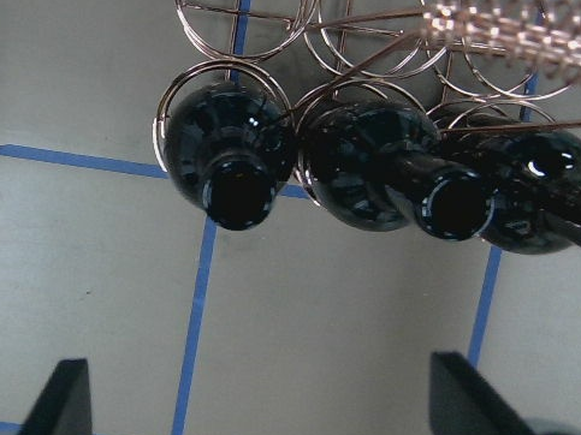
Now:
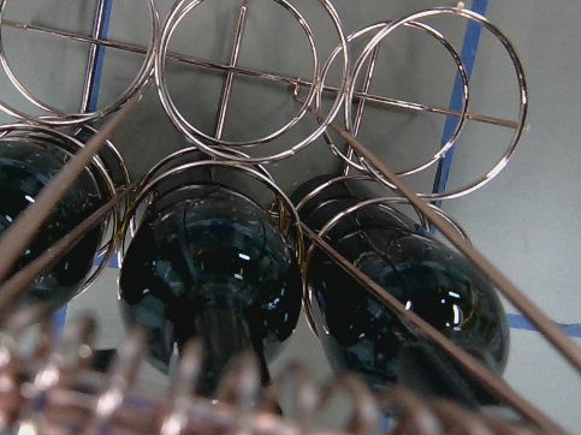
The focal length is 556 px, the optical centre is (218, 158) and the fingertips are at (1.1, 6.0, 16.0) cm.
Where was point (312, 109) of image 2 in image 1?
[422, 47]
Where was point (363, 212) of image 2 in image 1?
[478, 109]
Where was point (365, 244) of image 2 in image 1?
[481, 136]
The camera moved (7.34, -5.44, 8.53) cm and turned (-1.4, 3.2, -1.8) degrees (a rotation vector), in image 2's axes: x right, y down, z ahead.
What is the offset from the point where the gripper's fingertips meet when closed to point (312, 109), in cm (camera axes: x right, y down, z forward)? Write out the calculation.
Match in image 1: (422, 47)
Lens distortion: small
Without the rotation = (422, 47) rotated by (1.4, -3.2, 1.8) degrees = (392, 41)
Disparity in x = 392 - 312 = 80 px
Pixels from centre = 392 - 218 = 174 px
Depth = (focal length * move right - pixels from centre * move ahead) / disparity = (556 * 7.34 - 174 * 8.53) / 80 = (4081.04 - 1484.22) / 80 = 2596.82 / 80 = 32.5 cm
Right of the camera = (x - centre x) * depth / focal length = (312 - 218) * 32.5 / 556 = 5.5 cm
Down from the camera = (y - centre y) * depth / focal length = (109 - 158) * 32.5 / 556 = -2.9 cm
From the fingertips = (right, down, depth) - fingertips = (5.5, -2.9, 32.5) - (1.1, 6.0, 16.0) = (4.4, -8.9, 16.5) cm
Between the fingers? no
